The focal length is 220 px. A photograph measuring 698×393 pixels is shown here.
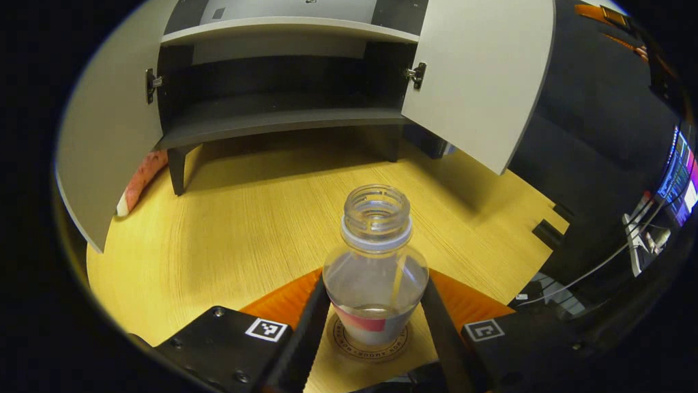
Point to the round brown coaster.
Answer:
[366,352]

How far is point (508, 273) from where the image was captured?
243 mm

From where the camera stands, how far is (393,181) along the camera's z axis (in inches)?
15.88

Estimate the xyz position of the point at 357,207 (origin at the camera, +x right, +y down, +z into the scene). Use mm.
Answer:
(4, 6, 99)

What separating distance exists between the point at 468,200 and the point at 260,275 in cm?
37.5

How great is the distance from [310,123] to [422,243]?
0.905ft

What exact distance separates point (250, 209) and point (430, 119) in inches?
13.09

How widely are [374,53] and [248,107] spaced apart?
345 mm

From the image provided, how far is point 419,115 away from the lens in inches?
13.47

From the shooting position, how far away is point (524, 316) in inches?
2.30

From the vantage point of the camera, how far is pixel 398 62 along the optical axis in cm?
36.6

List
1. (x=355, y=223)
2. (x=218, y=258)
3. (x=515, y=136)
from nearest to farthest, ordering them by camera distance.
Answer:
(x=355, y=223)
(x=515, y=136)
(x=218, y=258)

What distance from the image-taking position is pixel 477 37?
0.19 meters

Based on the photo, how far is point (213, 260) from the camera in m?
0.24

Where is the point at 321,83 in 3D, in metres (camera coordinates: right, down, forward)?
(-0.086, -0.345, 0.519)

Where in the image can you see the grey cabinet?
(285, 32)

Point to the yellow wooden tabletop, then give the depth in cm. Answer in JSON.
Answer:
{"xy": [248, 239], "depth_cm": 27.5}

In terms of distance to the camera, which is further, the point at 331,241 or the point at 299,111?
the point at 299,111

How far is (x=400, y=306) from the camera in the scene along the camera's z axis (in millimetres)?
103

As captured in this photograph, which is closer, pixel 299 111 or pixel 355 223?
pixel 355 223
